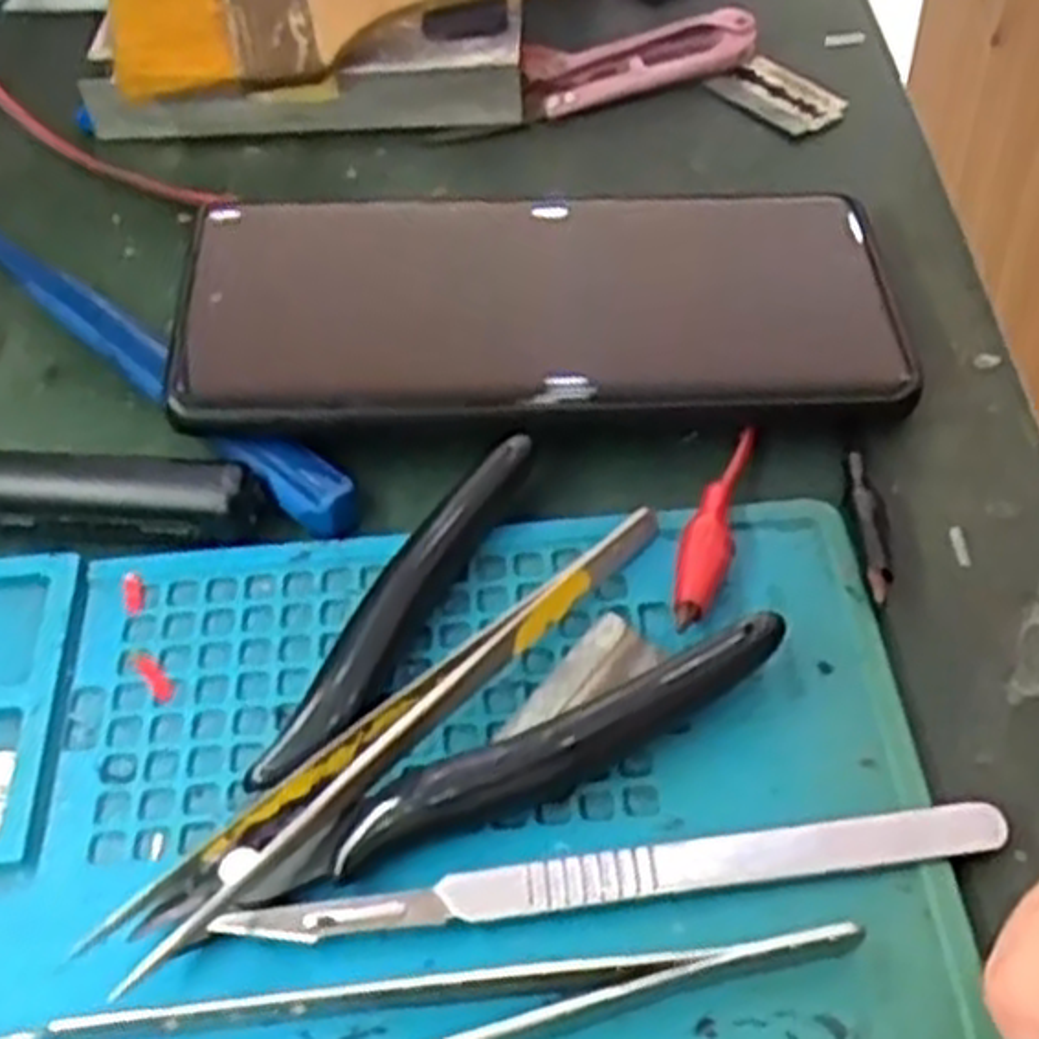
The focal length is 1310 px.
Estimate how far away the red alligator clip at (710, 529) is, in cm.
27.1
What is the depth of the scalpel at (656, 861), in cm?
22.4
